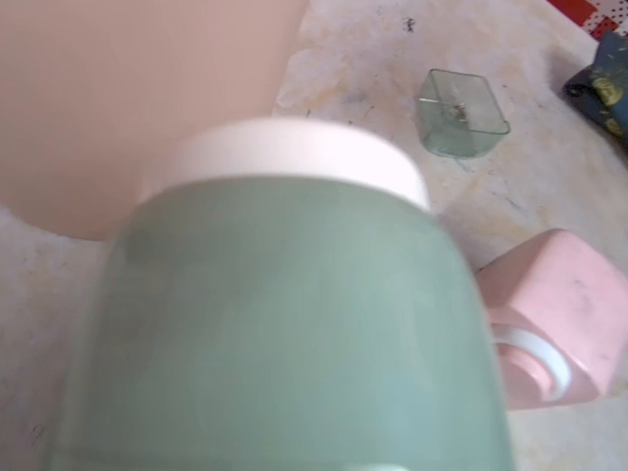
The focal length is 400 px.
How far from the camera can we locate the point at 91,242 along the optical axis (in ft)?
0.72

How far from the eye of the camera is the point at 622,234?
13.85 inches

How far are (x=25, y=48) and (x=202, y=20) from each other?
2.05 inches

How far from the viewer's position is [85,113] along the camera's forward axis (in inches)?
5.12

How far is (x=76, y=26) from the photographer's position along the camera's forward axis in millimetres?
101

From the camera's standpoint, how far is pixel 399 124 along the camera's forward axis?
0.34 m

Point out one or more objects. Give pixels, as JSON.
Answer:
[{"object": "green pencil sharpener", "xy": [279, 346]}]

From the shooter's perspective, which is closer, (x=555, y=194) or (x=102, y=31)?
(x=102, y=31)

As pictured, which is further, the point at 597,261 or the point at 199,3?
the point at 597,261

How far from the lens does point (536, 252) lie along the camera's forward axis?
0.21 m

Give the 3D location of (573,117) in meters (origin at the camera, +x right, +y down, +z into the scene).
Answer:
(0.243, -0.107, 0.403)

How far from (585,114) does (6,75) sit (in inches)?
18.16

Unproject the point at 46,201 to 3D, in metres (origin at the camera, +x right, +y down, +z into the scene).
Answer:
(-0.131, -0.015, 0.181)

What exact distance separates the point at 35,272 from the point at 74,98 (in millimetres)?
127

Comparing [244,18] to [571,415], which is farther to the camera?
[571,415]

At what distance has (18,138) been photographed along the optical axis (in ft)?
0.45

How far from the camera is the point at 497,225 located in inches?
12.57

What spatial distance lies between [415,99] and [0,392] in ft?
1.13
